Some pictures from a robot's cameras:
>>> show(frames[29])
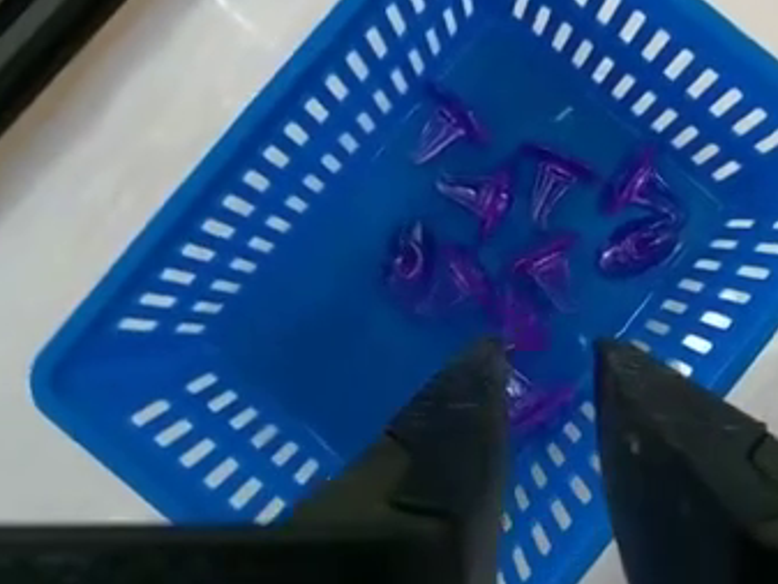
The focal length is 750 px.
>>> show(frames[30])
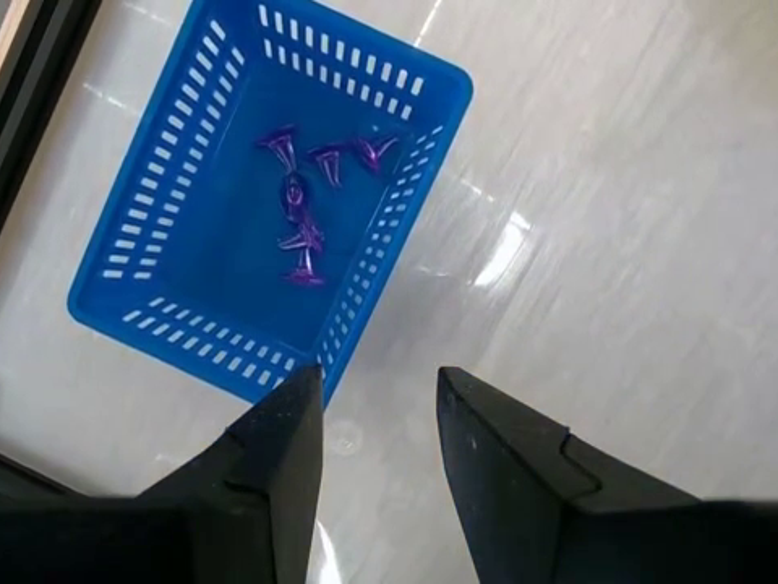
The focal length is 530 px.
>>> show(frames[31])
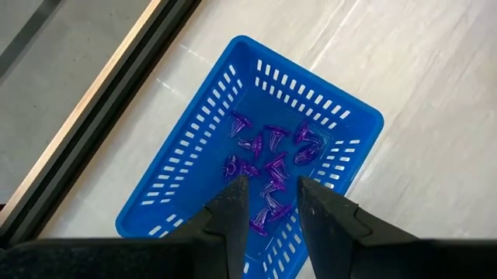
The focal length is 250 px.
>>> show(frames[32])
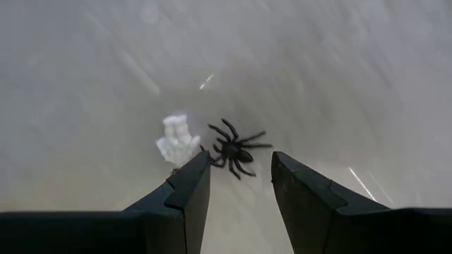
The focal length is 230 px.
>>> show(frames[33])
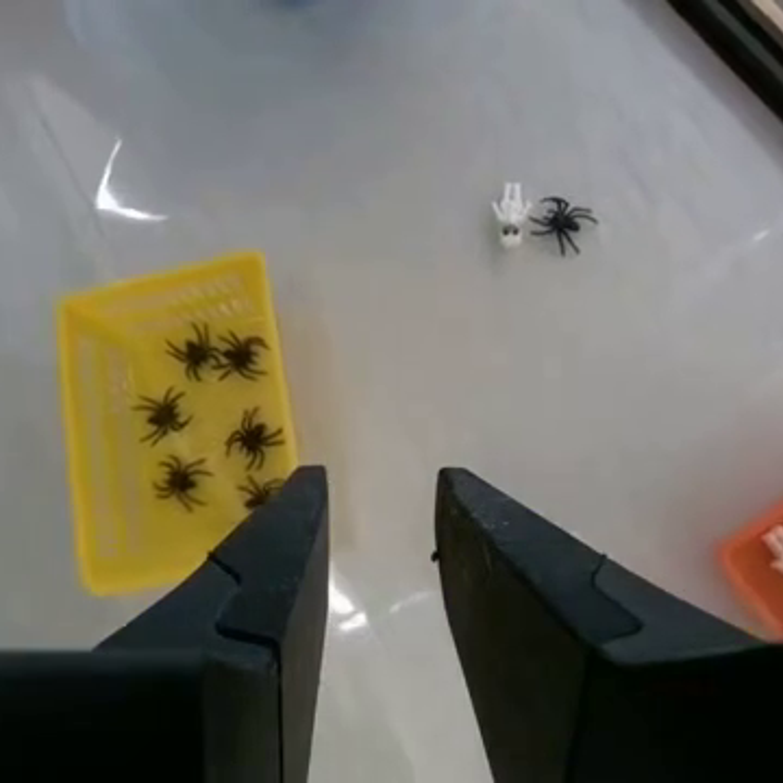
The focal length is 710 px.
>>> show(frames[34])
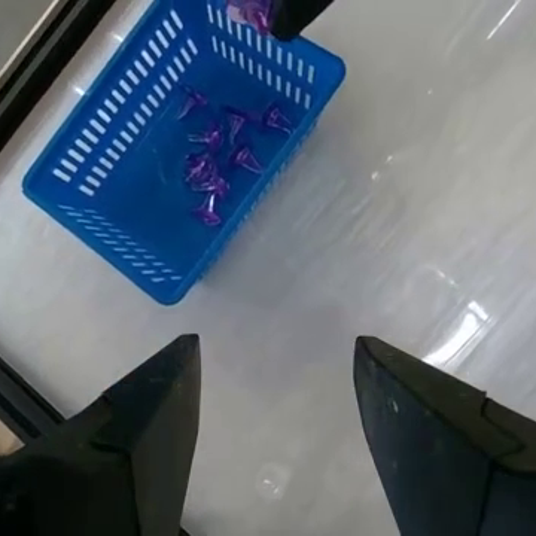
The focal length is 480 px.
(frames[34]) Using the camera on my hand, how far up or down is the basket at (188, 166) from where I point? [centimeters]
up 1.5
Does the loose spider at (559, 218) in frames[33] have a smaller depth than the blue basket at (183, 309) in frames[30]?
no
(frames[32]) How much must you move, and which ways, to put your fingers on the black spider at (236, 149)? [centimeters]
left 0.4, up 0.5 and forward 0.6
